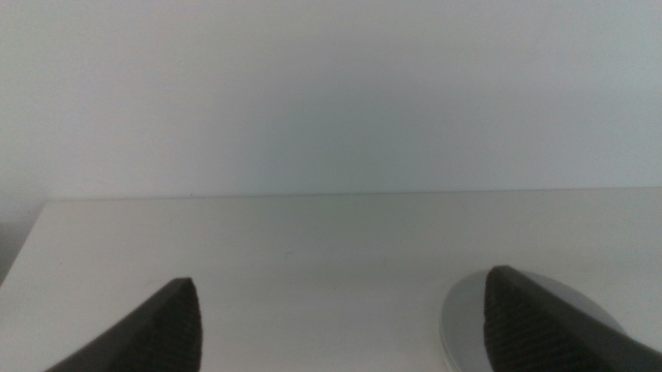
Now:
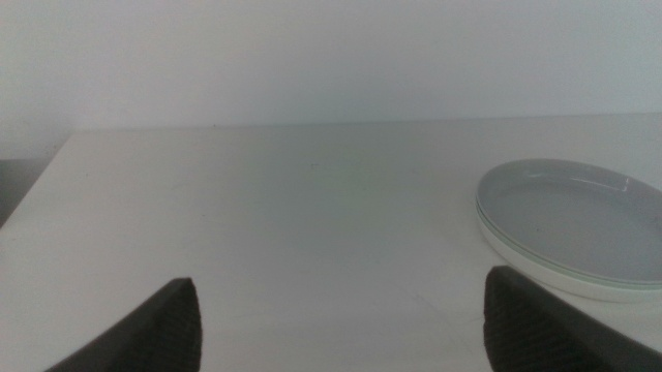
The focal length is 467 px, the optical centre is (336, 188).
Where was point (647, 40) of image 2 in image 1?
[618, 132]
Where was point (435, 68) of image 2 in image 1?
[413, 150]
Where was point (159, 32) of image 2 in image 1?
[140, 111]
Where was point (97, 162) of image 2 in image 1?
[73, 245]
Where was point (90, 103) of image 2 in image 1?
[67, 173]
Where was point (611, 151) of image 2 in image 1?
[573, 243]
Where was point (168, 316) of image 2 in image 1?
on the gripper
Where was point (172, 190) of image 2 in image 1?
[147, 288]
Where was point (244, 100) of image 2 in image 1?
[223, 173]
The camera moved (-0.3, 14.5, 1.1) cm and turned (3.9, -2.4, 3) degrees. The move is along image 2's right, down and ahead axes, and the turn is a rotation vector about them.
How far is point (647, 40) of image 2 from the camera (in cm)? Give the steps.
Match in image 1: (618, 132)
Lens distortion: small
Corrected for the turn = (618, 132) rotated by (-3.9, 2.4, -3) degrees = (641, 148)
Parallax in y = 148 − 40 = 108 px
Pixels from centre = 148 − 188 = -40 px
Depth = (focal length × move down − pixels from centre × move ahead) ÷ parallax = (467 × 14.5 − (-40) × 1.1) ÷ 108 = (6771.5 − (-44)) ÷ 108 = 6815.5 ÷ 108 = 63.1 cm
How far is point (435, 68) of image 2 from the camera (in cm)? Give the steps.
Match in image 1: (413, 150)
Lens distortion: small
Corrected for the turn = (413, 150) rotated by (-3.9, 2.4, -3) degrees = (432, 177)
Parallax in y = 177 − 68 = 109 px
Pixels from centre = 177 − 188 = -11 px
Depth = (focal length × move down − pixels from centre × move ahead) ÷ parallax = (467 × 14.5 − (-11) × 1.1) ÷ 109 = (6771.5 − (-12.1)) ÷ 109 = 6783.6 ÷ 109 = 62.2 cm
